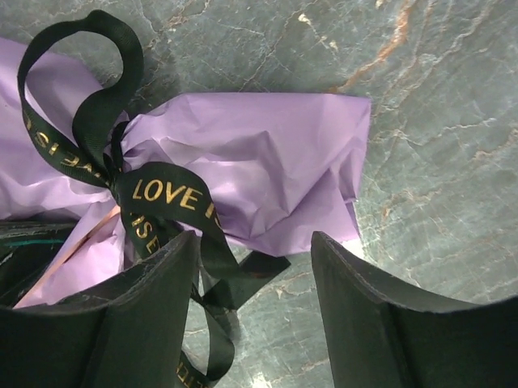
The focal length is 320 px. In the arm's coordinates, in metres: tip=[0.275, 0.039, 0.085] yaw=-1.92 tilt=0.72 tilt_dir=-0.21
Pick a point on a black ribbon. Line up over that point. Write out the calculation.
Black ribbon: pixel (159, 194)
Where the gripper would land: (262, 218)
Offset right in the image ≈ -0.050 m
Offset up in the image ≈ 0.019 m
Image right, in the arm's axes = (cos(yaw), sin(yaw)) = (cos(-1.92), sin(-1.92)) = (-0.342, -0.940)
Image up, in the arm's axes = (-sin(yaw), cos(yaw)) = (0.940, -0.342)
Move = offset right * image right + offset up * image up = -0.050 * (-0.342, -0.940) + 0.019 * (0.940, -0.342) = (0.035, 0.041) m
New position = tip + move = (0.275, 0.039) + (0.035, 0.041) = (0.310, 0.080) m
Length of the move = sqrt(0.035^2 + 0.041^2) = 0.054 m
Lined up to begin with (within 0.02 m)? 0.054 >= 0.02, so no
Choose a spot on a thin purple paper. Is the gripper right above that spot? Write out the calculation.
Thin purple paper: pixel (278, 157)
Where the gripper would land: (262, 218)
Offset right in the image ≈ 0.009 m
Offset up in the image ≈ 0.037 m
Image right, in the arm's axes = (cos(yaw), sin(yaw)) = (cos(-1.92), sin(-1.92)) = (-0.342, -0.940)
Image up, in the arm's axes = (-sin(yaw), cos(yaw)) = (0.940, -0.342)
Move = offset right * image right + offset up * image up = 0.009 * (-0.342, -0.940) + 0.037 * (0.940, -0.342) = (0.032, -0.021) m
New position = tip + move = (0.275, 0.039) + (0.032, -0.021) = (0.307, 0.018) m
Length of the move = sqrt(0.032^2 + (-0.021)^2) = 0.038 m
Lined up (within 0.02 m)? 0.038 >= 0.02, so no
